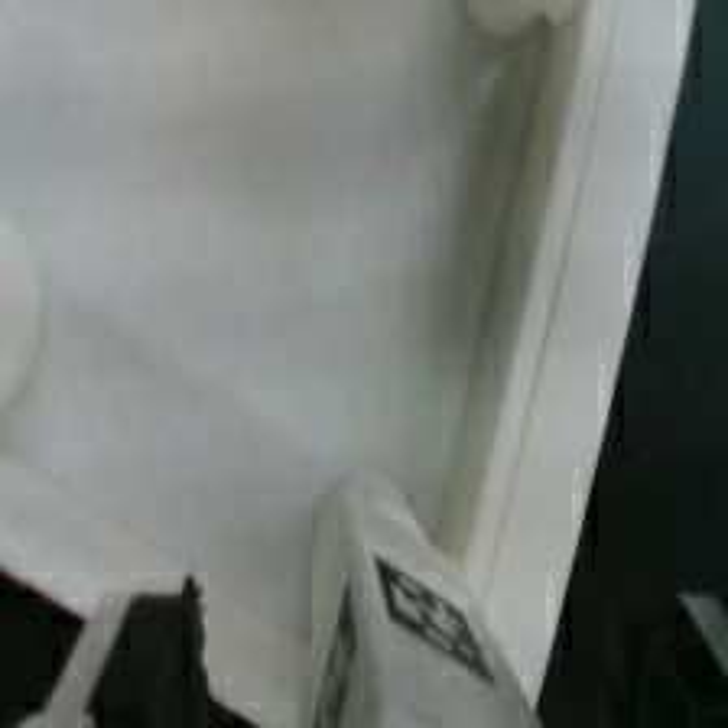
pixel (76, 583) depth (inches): 4.7
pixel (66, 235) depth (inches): 5.5
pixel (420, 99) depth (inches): 5.9
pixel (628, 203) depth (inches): 5.2
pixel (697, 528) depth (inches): 6.8
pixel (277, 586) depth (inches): 5.9
